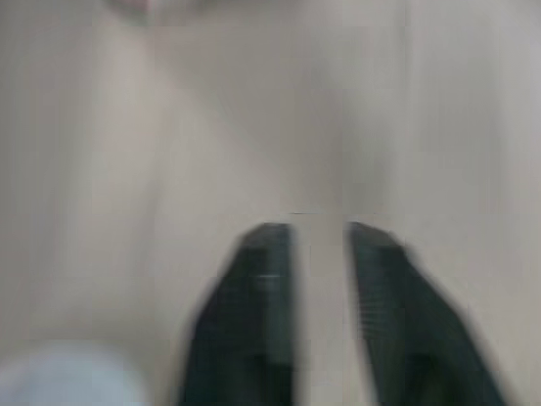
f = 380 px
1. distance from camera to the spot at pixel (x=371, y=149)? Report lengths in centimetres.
Seen from the camera, the spot at pixel (x=371, y=149) lies at a depth of 21.3 centimetres.
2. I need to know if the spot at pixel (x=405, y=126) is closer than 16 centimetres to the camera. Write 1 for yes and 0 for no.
0
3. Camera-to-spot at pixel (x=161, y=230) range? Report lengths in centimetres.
The range from the camera to the spot at pixel (x=161, y=230) is 17.3 centimetres.
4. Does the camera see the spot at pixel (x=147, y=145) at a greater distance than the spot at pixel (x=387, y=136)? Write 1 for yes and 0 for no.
0
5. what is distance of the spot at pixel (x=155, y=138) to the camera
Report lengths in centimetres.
From the viewpoint of this photo, the spot at pixel (x=155, y=138) is 18.7 centimetres away.
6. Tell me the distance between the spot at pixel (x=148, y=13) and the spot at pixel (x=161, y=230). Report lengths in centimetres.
The segment joining the spot at pixel (x=148, y=13) and the spot at pixel (x=161, y=230) has a length of 11.9 centimetres.
